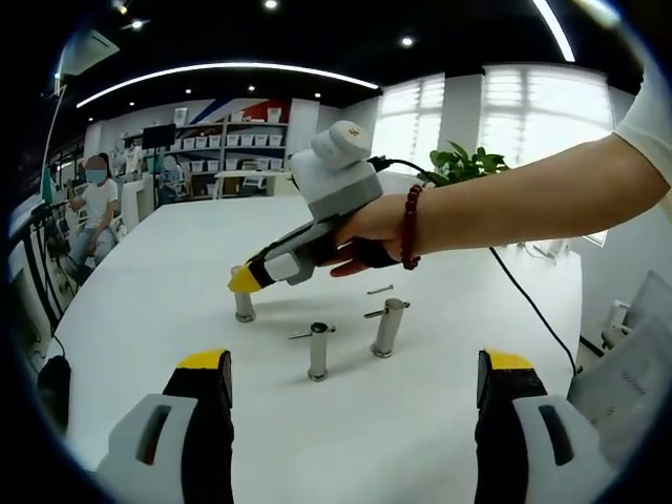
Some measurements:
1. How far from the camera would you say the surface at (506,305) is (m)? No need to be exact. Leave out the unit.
0.34
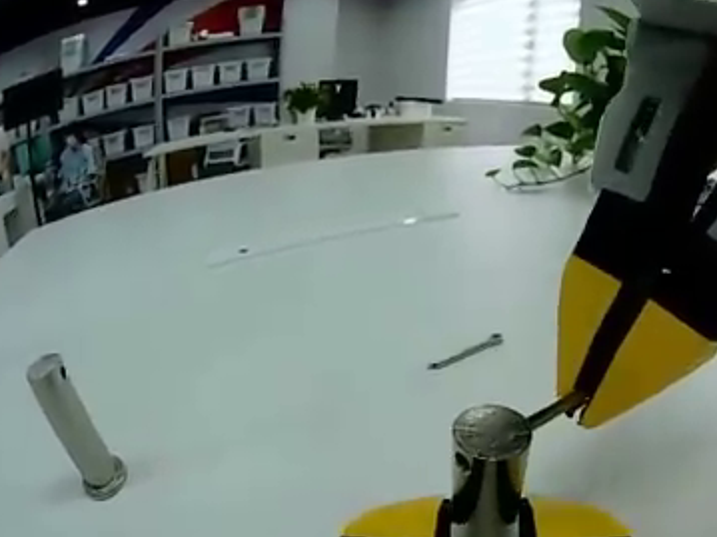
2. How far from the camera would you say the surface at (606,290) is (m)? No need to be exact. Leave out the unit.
0.10
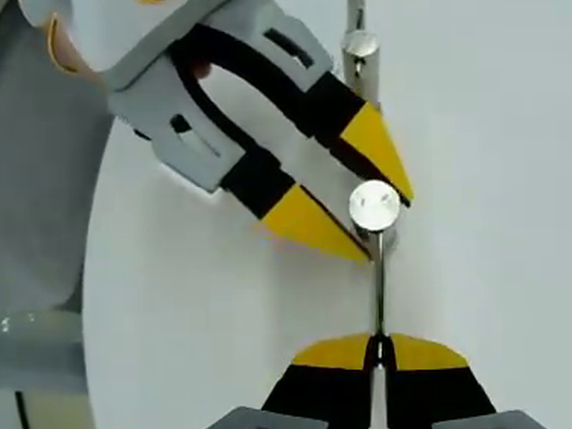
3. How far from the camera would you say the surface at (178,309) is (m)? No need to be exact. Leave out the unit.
0.19
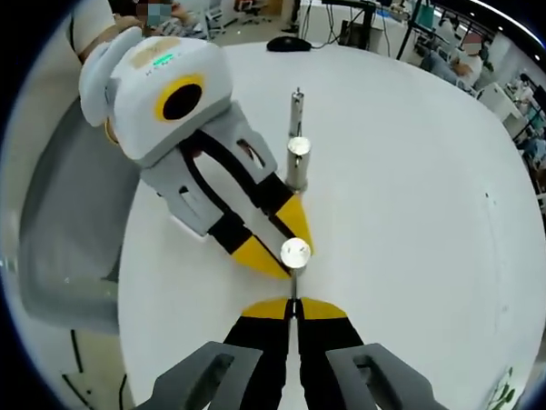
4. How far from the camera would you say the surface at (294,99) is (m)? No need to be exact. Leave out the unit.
0.18
